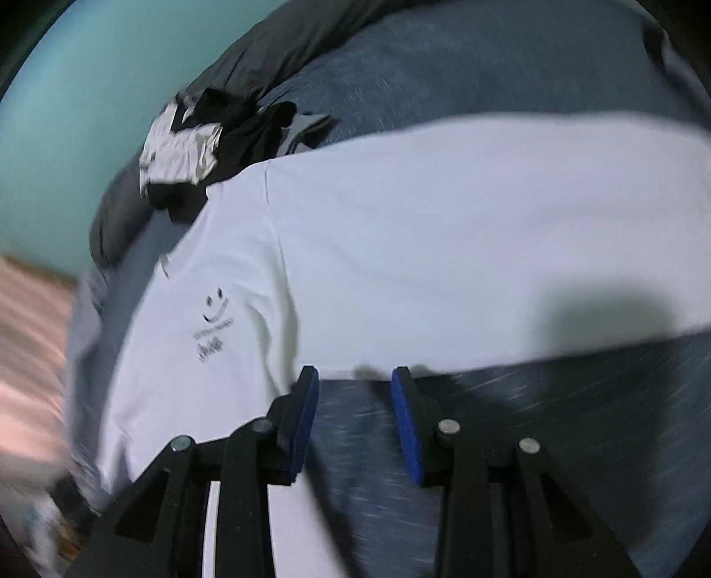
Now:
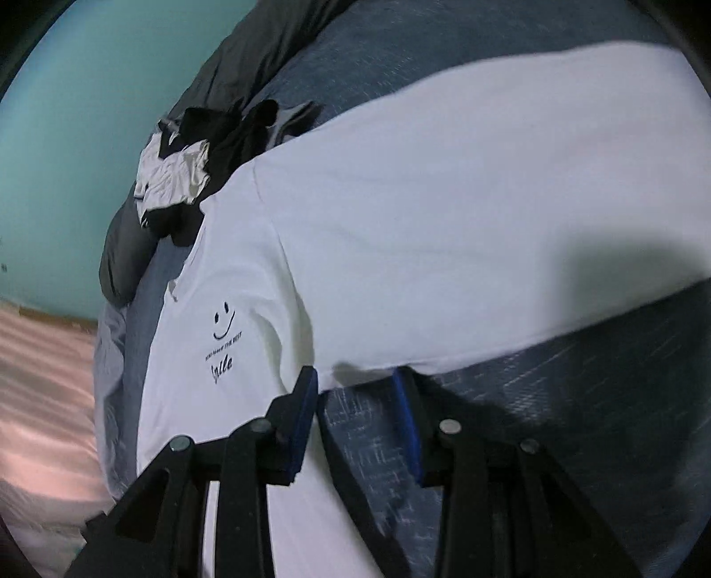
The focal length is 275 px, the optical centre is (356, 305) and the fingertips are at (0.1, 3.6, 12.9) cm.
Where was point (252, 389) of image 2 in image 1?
[239, 373]
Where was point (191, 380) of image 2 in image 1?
[175, 355]
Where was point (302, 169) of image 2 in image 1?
[308, 183]
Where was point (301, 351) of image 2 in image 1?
[287, 344]
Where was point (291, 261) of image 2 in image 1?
[288, 265]
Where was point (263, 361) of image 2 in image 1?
[253, 350]
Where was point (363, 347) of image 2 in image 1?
[347, 349]
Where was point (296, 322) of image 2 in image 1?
[286, 319]
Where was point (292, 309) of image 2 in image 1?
[284, 307]
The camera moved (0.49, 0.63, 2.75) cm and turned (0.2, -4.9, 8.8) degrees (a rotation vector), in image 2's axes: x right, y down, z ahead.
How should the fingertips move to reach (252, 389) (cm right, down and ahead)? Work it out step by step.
Same point in image 1: (239, 373)
Lens distortion: too large to triangulate
Depth by eye ≈ 17.0 cm
Right of the camera ≈ -7.0 cm
Down from the camera ≈ 5.6 cm
From the fingertips = (right, down, depth) − fingertips = (-7.0, 5.6, 17.0) − (0.1, 3.6, 12.9) = (-7.1, 2.0, 4.1) cm
If I closed now, would that point be between the fingertips? no
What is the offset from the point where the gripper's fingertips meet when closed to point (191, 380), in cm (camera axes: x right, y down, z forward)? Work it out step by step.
Same point in image 1: (175, 355)
Lens distortion: too large to triangulate
Depth by eye ≈ 25.4 cm
Right of the camera ≈ -18.0 cm
Down from the camera ≈ 8.2 cm
From the fingertips = (right, down, depth) − fingertips = (-18.0, 8.2, 25.4) − (0.1, 3.6, 12.9) = (-18.1, 4.6, 12.5) cm
If I closed now, would that point be between the fingertips? no
